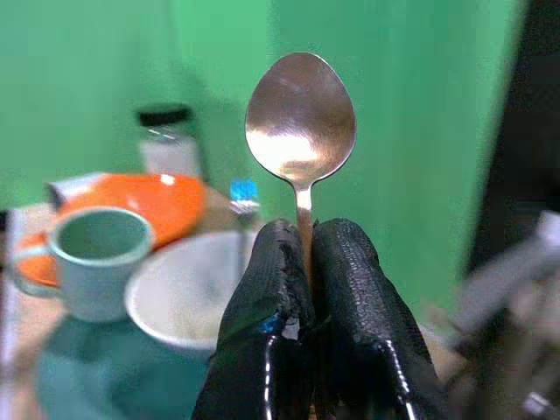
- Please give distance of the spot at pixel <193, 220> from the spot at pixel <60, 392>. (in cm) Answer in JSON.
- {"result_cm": 22}
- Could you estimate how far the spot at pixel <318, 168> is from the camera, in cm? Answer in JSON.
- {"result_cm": 12}
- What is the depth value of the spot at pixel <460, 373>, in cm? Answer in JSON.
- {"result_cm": 30}
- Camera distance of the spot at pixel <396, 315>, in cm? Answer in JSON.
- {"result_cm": 6}
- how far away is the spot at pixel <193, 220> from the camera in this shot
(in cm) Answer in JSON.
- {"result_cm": 44}
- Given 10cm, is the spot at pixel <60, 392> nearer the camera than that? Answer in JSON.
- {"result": false}
